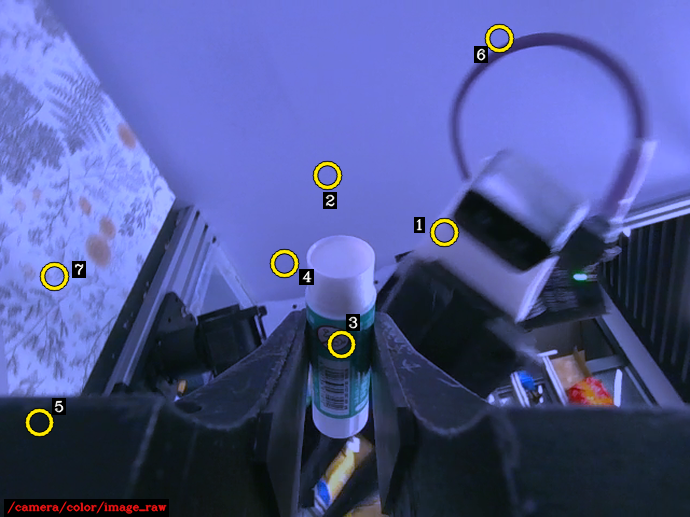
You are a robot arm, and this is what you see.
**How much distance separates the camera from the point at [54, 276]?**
approx. 46.9 centimetres

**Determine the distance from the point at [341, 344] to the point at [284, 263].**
approx. 79.0 centimetres

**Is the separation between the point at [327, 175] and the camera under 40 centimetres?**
nope

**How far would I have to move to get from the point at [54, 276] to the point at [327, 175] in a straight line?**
approx. 45.1 centimetres

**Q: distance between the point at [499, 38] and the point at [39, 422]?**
approx. 76.0 centimetres

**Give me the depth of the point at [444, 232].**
approx. 21.1 centimetres

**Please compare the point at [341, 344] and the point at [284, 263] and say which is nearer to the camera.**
the point at [341, 344]

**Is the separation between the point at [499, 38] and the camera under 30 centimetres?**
nope

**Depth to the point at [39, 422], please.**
approx. 3.3 centimetres

